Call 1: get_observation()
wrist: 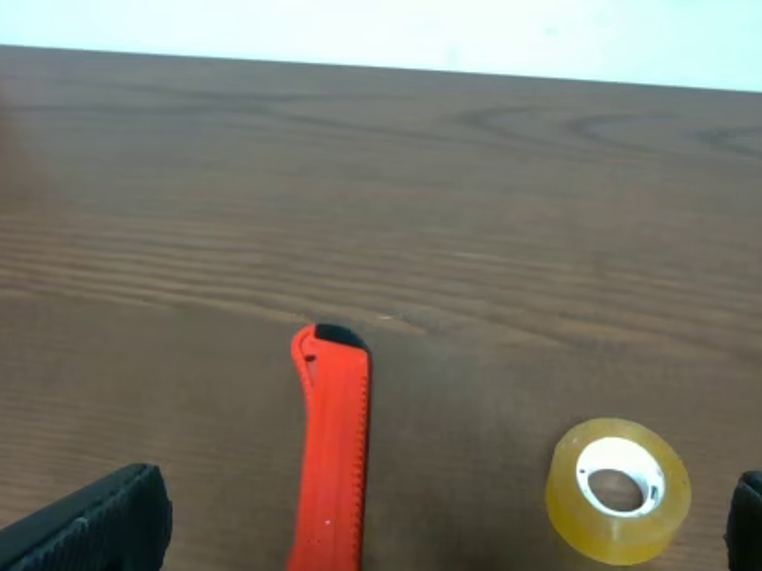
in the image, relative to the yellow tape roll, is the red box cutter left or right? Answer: left
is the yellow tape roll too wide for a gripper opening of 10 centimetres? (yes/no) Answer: no
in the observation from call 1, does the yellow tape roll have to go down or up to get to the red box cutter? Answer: up
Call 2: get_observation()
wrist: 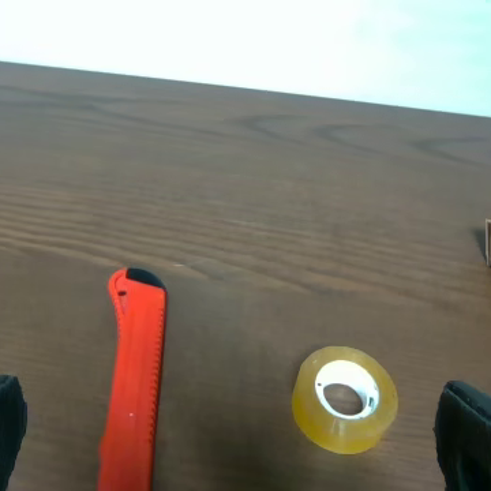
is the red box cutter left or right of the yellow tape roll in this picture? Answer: left
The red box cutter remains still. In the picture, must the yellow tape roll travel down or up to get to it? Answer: up
